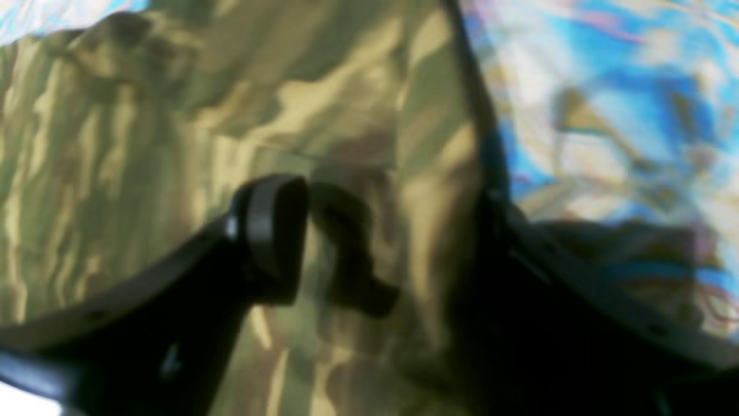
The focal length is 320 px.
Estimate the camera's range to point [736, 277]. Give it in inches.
3.3 in
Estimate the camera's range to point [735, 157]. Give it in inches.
3.3 in
